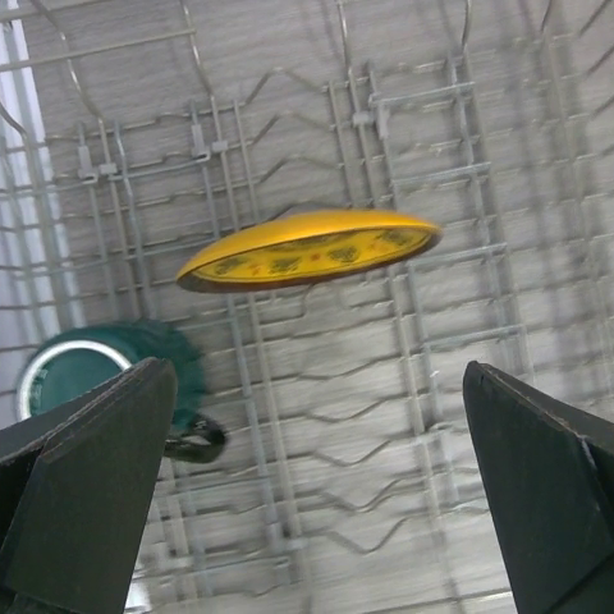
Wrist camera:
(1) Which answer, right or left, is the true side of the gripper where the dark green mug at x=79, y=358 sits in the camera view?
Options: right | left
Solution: left
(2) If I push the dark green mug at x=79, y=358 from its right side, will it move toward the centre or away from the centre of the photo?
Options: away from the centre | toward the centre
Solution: away from the centre
